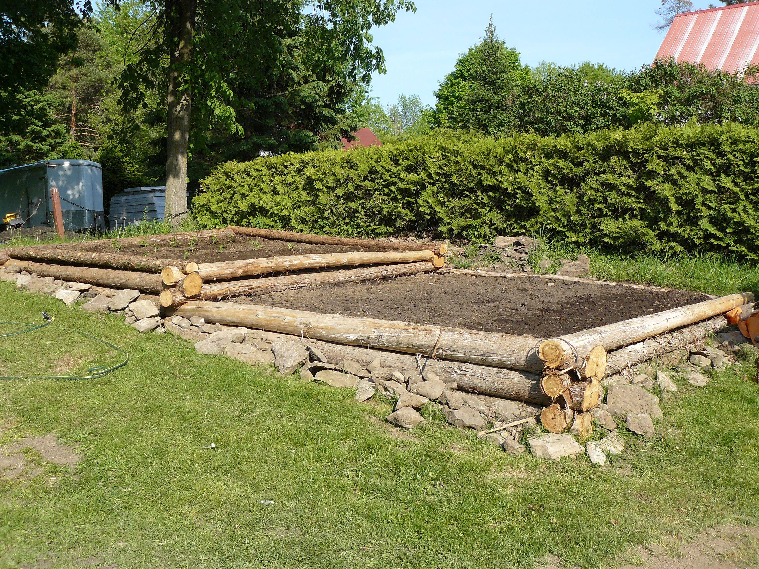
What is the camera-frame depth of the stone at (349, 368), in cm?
502.3
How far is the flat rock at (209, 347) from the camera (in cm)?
563.7
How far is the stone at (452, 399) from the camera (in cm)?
432.8
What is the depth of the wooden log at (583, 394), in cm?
397.7
